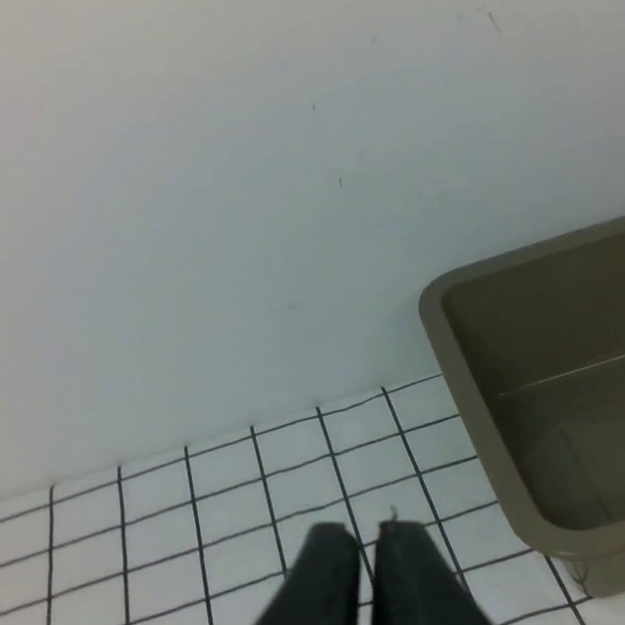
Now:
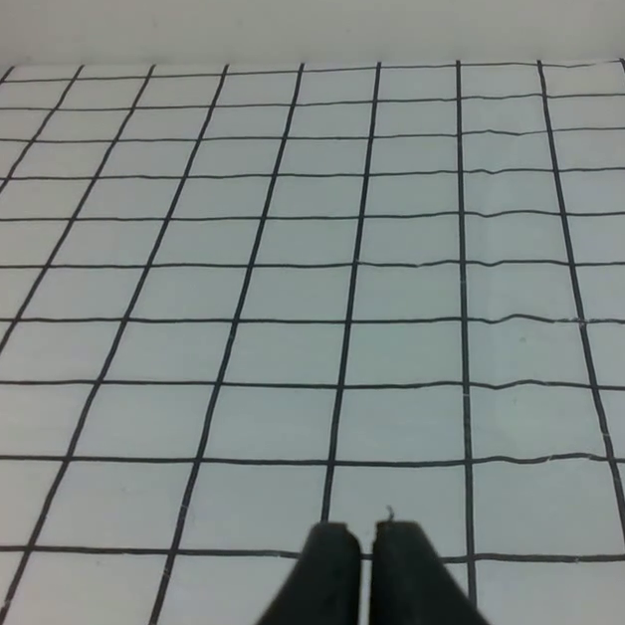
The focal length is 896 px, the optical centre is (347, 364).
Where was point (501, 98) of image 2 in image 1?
[298, 465]
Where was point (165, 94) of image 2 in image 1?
[3, 546]
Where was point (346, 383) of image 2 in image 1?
out of view
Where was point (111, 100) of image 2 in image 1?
out of view
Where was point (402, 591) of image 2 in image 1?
on the gripper
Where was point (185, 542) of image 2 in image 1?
out of view
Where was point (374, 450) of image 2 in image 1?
out of view
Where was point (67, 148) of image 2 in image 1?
out of view
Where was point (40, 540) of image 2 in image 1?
out of view
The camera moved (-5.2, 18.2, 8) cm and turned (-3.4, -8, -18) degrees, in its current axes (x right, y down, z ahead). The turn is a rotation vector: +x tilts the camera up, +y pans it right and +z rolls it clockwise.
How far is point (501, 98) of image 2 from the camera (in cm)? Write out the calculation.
In image 1: (298, 465)
Lens distortion: small
With the camera's turn undone = (298, 465) rotated by (3.4, 8, 18) degrees = (401, 412)
Parallax in y = 412 - 98 = 314 px
Pixels from centre = 412 - 364 = 48 px
Depth = (focal length * move down - pixels from centre * move ahead) / parallax = (896 * 18.2 - 48 * 8) / 314 = (16307.2 - 384) / 314 = 15923.2 / 314 = 50.7 cm
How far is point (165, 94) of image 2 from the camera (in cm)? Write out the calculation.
In image 1: (3, 546)
Lens distortion: small
With the camera's turn undone = (3, 546) rotated by (3.4, 8, 18) degrees = (111, 395)
Parallax in y = 395 - 94 = 301 px
Pixels from centre = 395 - 364 = 31 px
Depth = (focal length * move down - pixels from centre * move ahead) / parallax = (896 * 18.2 - 31 * 8) / 301 = (16307.2 - 248) / 301 = 16059.2 / 301 = 53.4 cm
